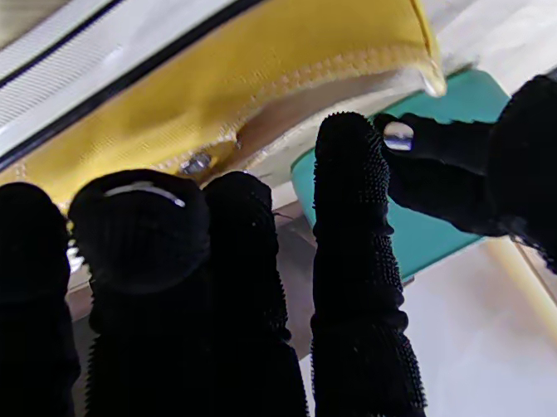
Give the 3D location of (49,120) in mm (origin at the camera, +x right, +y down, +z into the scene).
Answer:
(-64, -24, 118)

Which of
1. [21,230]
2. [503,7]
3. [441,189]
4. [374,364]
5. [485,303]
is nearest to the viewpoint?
[21,230]

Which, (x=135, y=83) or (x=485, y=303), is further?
(x=485, y=303)

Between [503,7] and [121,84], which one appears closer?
[121,84]

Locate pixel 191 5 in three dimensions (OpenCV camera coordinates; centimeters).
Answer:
(-2.2, -5.2, 11.2)

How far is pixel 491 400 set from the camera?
2.661 feet

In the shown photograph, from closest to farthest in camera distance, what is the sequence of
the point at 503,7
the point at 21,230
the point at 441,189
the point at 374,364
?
the point at 21,230, the point at 374,364, the point at 441,189, the point at 503,7

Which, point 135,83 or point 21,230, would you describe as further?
point 135,83

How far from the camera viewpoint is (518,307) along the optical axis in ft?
3.07

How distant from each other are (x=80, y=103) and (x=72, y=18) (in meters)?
0.02

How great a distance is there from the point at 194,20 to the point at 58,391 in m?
0.09

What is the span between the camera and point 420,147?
25.8cm

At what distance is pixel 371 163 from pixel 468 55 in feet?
1.08

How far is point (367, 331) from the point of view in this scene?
11.6cm

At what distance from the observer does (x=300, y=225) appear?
0.78 m

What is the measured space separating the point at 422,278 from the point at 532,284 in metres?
0.28

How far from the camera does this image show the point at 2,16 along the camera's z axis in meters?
0.11

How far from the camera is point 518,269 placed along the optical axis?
0.98 m

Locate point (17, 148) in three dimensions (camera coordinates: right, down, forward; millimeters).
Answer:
(-74, -17, 119)

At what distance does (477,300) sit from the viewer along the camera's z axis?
0.89 metres

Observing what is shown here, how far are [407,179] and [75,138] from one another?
193 mm

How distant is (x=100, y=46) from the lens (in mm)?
114

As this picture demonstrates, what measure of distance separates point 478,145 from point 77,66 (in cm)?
20.6
